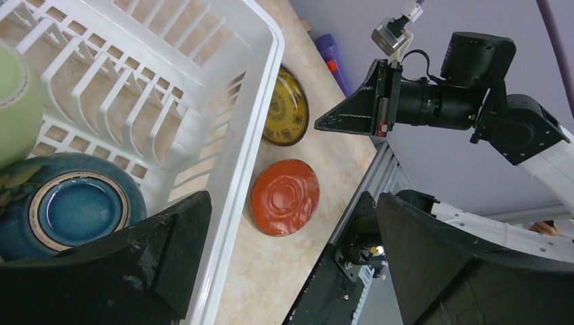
Annotating this image, I draw a line starting at the gripper and ending at the light green mug at (20, 95). Does it head left or right? left
Would the light green mug at (20, 95) appear on the left or right if this photo were shown unmirrored? left
